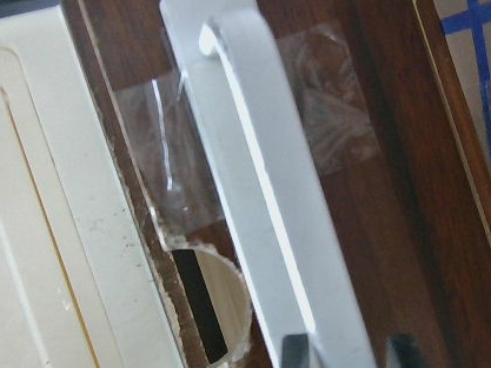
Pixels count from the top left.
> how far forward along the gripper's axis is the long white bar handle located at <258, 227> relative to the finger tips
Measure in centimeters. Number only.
1.8
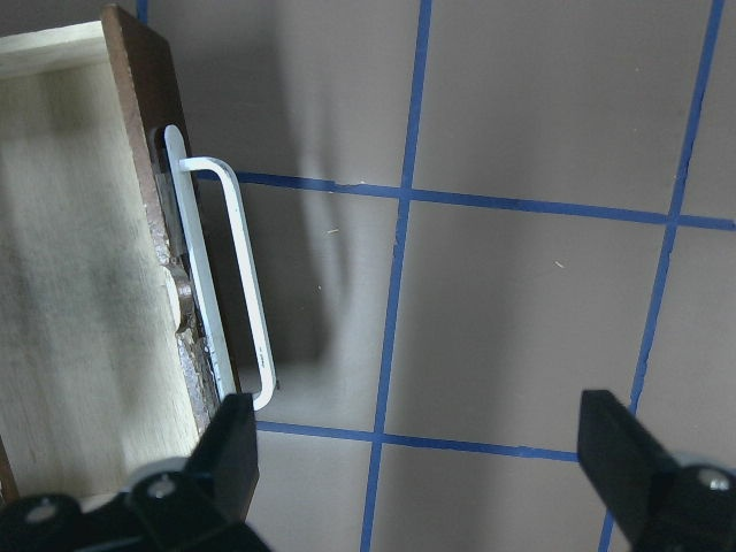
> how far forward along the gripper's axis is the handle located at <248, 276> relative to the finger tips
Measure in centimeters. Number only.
17.9
